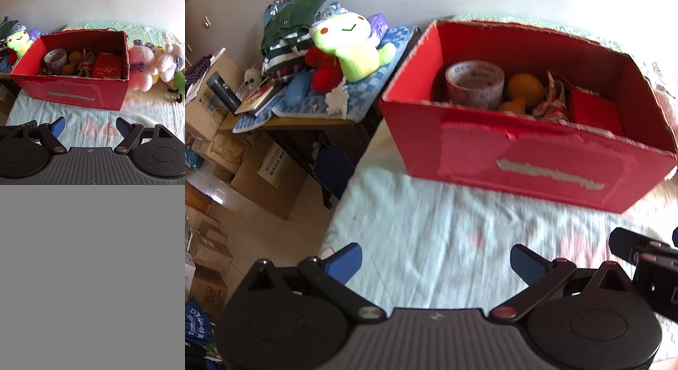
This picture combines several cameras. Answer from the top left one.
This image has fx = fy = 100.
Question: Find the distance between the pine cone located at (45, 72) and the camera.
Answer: The depth is 12.4in.

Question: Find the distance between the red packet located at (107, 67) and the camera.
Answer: The depth is 11.5in.

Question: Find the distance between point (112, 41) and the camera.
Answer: The depth is 11.2in.

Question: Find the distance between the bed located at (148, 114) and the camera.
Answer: The depth is 9.5in.

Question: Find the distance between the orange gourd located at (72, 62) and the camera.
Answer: The depth is 12.8in.

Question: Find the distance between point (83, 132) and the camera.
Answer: The depth is 9.7in.

